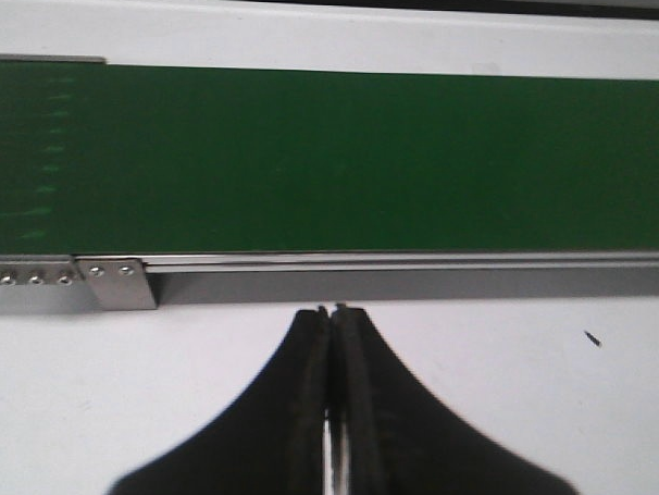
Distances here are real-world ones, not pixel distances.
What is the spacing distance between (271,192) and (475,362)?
0.18 m

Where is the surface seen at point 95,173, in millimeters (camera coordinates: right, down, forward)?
(-140, -44, 318)

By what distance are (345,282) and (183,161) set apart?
0.454ft

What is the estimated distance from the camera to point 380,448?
6.9 centimetres

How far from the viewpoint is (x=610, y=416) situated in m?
0.35

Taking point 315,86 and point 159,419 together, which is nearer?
point 159,419

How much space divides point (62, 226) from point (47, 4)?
0.30 m

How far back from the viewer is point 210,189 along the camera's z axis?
32.2cm

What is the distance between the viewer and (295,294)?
0.37 m

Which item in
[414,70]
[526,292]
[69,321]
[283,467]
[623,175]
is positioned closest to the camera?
[283,467]

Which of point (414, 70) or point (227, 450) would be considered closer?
point (227, 450)

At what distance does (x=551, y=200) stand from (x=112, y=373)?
297 mm

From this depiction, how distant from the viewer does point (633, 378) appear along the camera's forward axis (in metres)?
0.37

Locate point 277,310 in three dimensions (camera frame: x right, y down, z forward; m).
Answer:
(-0.035, 0.043, 0.364)

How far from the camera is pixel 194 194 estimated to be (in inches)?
12.59

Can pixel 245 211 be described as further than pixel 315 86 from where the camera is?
No

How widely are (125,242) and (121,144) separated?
72 mm

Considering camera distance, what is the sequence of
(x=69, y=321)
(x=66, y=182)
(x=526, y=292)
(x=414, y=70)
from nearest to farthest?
(x=66, y=182), (x=69, y=321), (x=526, y=292), (x=414, y=70)

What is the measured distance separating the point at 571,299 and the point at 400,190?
0.16m

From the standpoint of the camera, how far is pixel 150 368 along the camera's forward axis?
1.097ft

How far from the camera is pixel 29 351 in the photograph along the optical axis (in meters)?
0.33

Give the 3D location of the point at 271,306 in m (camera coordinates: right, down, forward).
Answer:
(-0.040, 0.040, 0.365)

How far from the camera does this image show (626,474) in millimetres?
338
